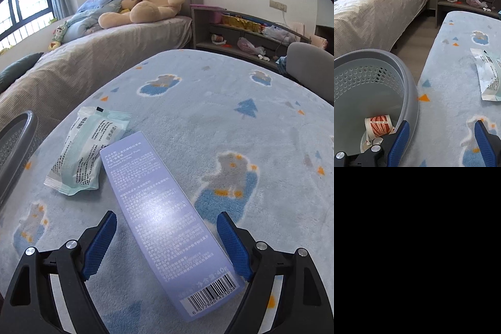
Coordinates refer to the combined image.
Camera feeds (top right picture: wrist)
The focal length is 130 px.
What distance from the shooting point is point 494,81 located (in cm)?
17.5

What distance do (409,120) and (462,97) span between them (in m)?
0.097

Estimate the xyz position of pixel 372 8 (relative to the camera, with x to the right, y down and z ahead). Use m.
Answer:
(-0.255, -0.397, 0.575)

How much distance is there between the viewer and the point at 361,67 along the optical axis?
279 mm

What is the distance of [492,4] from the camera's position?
1087mm

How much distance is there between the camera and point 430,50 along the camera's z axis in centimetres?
28.4

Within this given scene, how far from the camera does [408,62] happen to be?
0.930 meters

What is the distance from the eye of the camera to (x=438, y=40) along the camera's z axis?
0.309 meters

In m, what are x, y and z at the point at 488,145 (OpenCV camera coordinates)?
(0.047, 0.042, 0.070)

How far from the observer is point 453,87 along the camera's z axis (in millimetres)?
210

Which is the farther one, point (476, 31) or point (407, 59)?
point (407, 59)

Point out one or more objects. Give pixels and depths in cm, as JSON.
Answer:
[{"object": "bed", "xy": [347, 20], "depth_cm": 44.8}, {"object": "packet", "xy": [493, 79], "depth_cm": 17.9}, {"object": "red-and-white cup", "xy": [379, 122], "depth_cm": 36.3}, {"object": "grey perforated bin", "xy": [337, 102], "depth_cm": 29.1}]

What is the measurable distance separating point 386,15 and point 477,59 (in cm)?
69.5

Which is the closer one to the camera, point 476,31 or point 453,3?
point 476,31

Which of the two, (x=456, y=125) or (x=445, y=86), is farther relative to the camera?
(x=445, y=86)

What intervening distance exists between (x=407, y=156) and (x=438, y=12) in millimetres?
1368

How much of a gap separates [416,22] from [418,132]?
4.796 ft

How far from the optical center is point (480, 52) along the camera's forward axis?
21.5 cm
